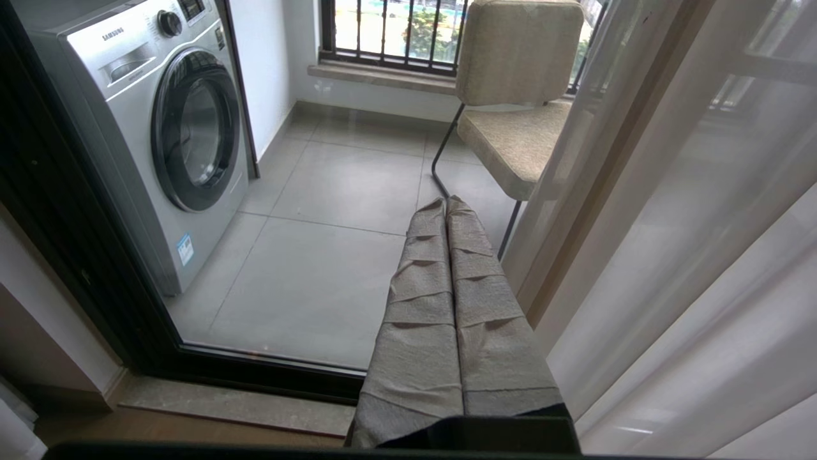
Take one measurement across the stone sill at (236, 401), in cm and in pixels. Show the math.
Actual size ~ 7.6 cm
Edges: (234, 421), (238, 390)
Apparent size = sqrt((238 - 234)**2 + (421 - 390)**2) = 31 px
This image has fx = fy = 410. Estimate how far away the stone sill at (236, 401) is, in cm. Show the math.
Depth = focal length * actual size / apparent size = 410 * 7.6 / 31 = 100.5 cm
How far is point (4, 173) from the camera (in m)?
0.664
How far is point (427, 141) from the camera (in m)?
2.027
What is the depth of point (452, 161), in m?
1.945
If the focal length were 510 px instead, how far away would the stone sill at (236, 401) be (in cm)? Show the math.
Depth = focal length * actual size / apparent size = 510 * 7.6 / 31 = 125.0 cm
